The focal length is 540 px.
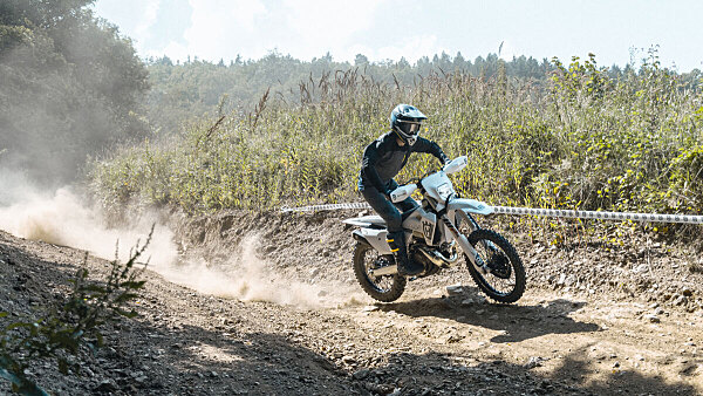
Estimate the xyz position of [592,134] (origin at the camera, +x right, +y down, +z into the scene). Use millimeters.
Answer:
(3183, -844, 7102)

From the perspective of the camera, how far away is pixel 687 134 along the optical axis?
21.4ft

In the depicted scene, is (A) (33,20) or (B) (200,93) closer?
(A) (33,20)

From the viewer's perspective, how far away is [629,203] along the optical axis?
6.52 meters

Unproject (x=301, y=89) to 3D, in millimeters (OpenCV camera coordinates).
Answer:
(-1202, -2616, 12969)

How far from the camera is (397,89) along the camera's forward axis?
12234mm

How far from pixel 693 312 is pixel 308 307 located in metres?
4.31

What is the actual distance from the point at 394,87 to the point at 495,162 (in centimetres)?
495

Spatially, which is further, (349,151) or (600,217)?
(349,151)

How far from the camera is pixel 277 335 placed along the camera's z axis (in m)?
4.93

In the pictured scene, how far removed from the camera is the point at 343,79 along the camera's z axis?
12625 mm

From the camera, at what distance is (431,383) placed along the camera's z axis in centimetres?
385

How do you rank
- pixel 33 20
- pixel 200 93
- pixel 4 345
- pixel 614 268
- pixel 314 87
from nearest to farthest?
pixel 4 345, pixel 614 268, pixel 314 87, pixel 33 20, pixel 200 93

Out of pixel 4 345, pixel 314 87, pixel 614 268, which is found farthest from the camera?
pixel 314 87

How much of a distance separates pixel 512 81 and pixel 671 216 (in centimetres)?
590

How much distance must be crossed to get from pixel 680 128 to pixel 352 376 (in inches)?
208

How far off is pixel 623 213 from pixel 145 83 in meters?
32.1

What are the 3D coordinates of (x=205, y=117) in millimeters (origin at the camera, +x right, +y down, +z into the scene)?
(-4595, -2528, 16922)

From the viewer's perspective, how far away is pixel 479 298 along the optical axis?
20.4ft

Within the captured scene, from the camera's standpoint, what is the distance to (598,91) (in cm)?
891

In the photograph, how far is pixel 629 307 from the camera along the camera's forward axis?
216 inches

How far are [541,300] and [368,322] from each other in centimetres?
193

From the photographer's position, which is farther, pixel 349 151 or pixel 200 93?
pixel 200 93
